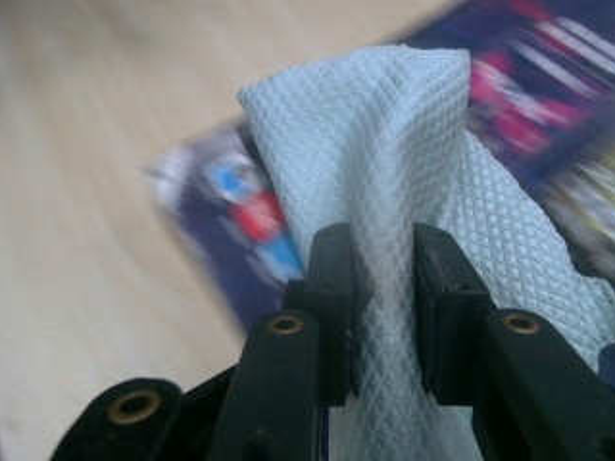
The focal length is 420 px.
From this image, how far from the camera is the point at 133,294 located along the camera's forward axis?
0.418 feet

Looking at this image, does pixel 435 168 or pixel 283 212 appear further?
pixel 283 212

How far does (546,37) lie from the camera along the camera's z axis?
0.456ft

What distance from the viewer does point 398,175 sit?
8.2cm

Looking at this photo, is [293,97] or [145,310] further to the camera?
[145,310]

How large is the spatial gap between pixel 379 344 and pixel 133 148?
4.46 inches

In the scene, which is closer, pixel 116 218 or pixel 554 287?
pixel 554 287

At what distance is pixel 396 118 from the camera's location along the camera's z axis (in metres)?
0.085

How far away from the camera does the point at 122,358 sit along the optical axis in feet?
0.395

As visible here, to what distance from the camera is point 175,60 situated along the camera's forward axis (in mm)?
163

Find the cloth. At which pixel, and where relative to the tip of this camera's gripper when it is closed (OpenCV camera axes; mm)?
(387, 193), offset (-2, -14, -30)

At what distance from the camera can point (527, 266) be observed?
0.090 metres

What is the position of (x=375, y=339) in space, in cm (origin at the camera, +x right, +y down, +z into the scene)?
(1.3, 2.0, 7.7)

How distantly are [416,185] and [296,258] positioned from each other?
0.041m

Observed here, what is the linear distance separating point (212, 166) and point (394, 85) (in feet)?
0.202

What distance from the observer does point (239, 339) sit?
11.9cm

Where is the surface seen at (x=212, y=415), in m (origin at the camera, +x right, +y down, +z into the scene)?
(-0.014, 0.028, 0.064)

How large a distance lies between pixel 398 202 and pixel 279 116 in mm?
37
